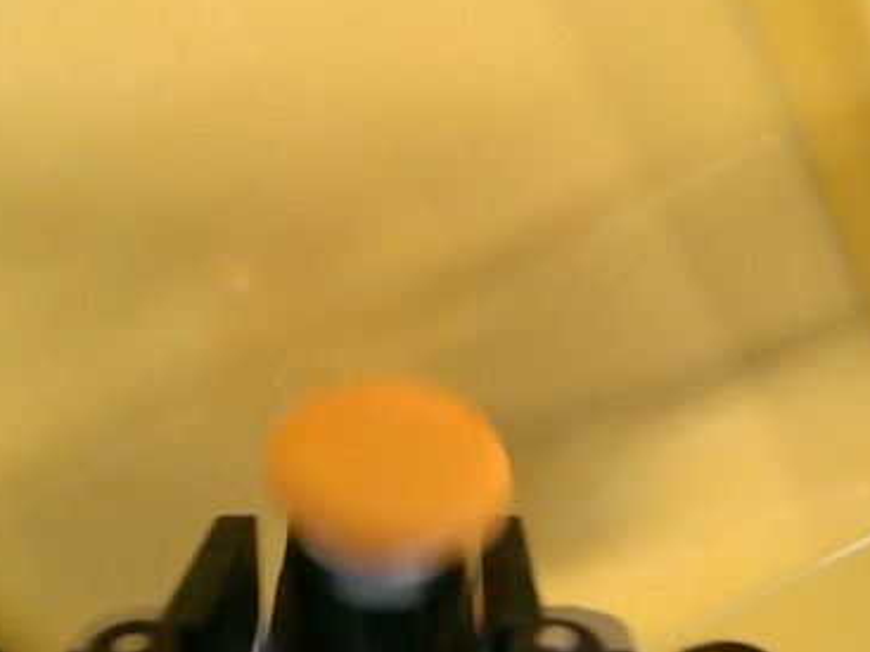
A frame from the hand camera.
Q1. What's the grasp width for the orange-yellow-capped button?
A1. Just about 3.7 cm.

Q2. So how far away from us is the orange-yellow-capped button in this picture?
A2. Close to 14.0 cm.

